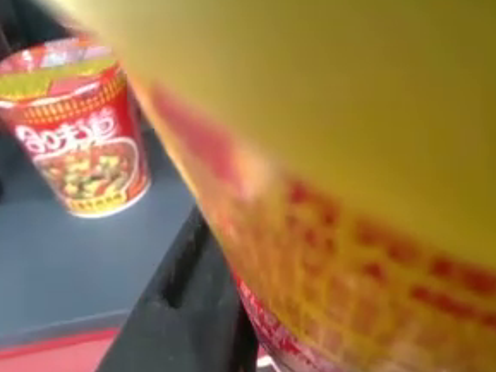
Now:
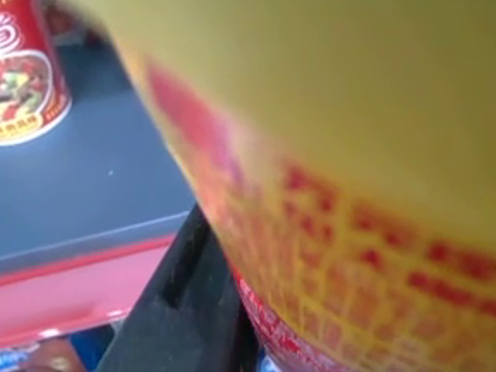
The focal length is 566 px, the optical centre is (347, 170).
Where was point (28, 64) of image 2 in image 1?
[120, 149]
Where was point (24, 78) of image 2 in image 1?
[116, 160]
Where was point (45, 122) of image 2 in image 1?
[128, 198]
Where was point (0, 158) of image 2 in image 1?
[87, 228]
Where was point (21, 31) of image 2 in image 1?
[118, 122]
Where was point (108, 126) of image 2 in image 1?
[181, 204]
